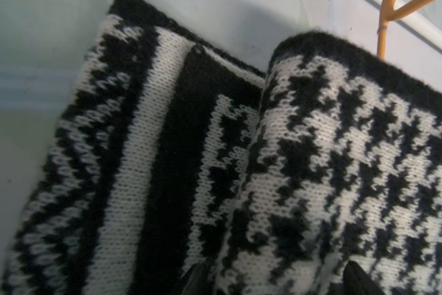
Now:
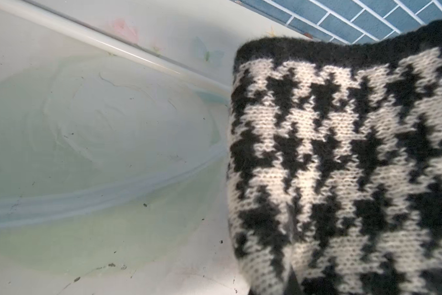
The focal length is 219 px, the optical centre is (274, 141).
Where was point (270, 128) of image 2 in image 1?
moved
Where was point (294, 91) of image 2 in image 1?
moved
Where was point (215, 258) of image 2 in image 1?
hidden
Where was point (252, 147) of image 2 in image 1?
moved
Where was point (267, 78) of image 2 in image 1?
moved
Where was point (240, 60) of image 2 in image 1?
moved
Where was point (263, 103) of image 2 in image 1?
moved
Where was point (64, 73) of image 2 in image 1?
out of view
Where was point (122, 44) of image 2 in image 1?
out of view
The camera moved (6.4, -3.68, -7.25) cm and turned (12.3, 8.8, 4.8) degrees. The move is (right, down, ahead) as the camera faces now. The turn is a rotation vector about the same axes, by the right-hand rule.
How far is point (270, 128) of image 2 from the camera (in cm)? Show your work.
In image 1: it moved, so can't triangulate
Estimated depth ≈ 10.7 cm
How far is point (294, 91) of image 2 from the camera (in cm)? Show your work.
In image 1: it moved, so can't triangulate
Estimated depth ≈ 11.5 cm
